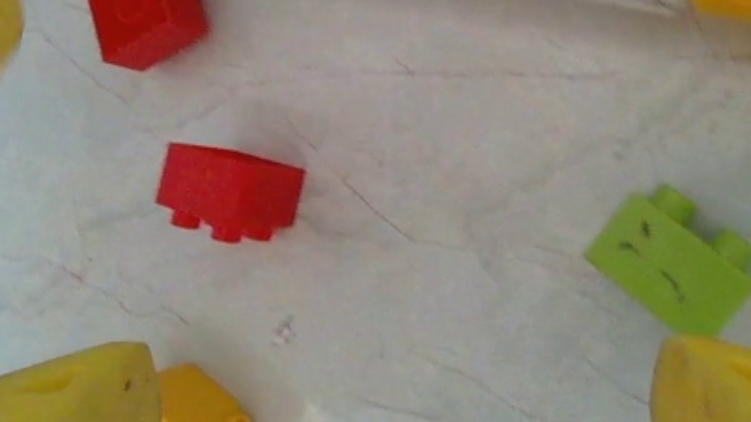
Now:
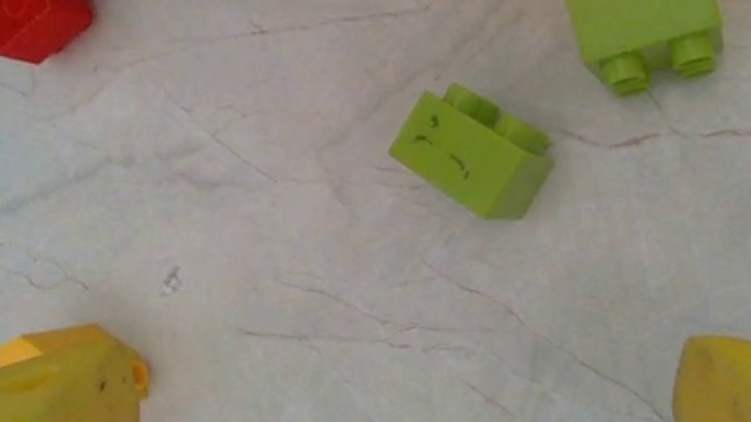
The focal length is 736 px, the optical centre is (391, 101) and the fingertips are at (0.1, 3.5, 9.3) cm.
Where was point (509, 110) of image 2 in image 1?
[708, 209]
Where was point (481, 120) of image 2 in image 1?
[697, 234]
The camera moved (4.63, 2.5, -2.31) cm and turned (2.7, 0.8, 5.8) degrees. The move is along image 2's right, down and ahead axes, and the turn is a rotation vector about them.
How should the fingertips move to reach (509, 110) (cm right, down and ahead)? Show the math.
Same point in image 1: (708, 209)
Lens distortion: small
Corrected for the turn = (708, 209) rotated by (-2.7, -0.8, -5.8) degrees = (709, 212)
Parallax in x = 709 - 509 = 200 px
Pixels from centre = 709 - 391 = 318 px
Depth = (focal length × move right - pixels from centre × move ahead) / parallax = (736 × 4.63 - 318 × (-2.31)) / 200 = (3407.68 - (-734.58)) / 200 = 4142.26 / 200 = 20.7 cm
Right of the camera = (x - centre x) × depth / focal length = (509 - 391) × 20.7 / 736 = 3.3 cm
Down from the camera = (y - centre y) × depth / focal length = (110 - 101) × 20.7 / 736 = 0.3 cm
Offset = (right, down, depth) - fingertips = (3.3, 0.3, 20.7) - (0.1, 3.5, 9.3) = (3.2, -3.2, 11.4) cm
Between the fingers? no
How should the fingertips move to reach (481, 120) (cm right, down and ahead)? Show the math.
Same point in image 1: (697, 234)
Lens distortion: small
Corrected for the turn = (697, 234) rotated by (-2.7, -0.8, -5.8) degrees = (701, 238)
Parallax in x = 701 - 481 = 220 px
Pixels from centre = 701 - 391 = 310 px
Depth = (focal length × move right - pixels from centre × move ahead) / parallax = (736 × 4.63 - 310 × (-2.31)) / 220 = (3407.68 - (-716.1)) / 220 = 4123.78 / 220 = 18.7 cm
Right of the camera = (x - centre x) × depth / focal length = (481 - 391) × 18.7 / 736 = 2.3 cm
Down from the camera = (y - centre y) × depth / focal length = (120 - 101) × 18.7 / 736 = 0.5 cm
Offset = (right, down, depth) - fingertips = (2.3, 0.5, 18.7) - (0.1, 3.5, 9.3) = (2.2, -3.0, 9.4) cm
Between the fingers? no
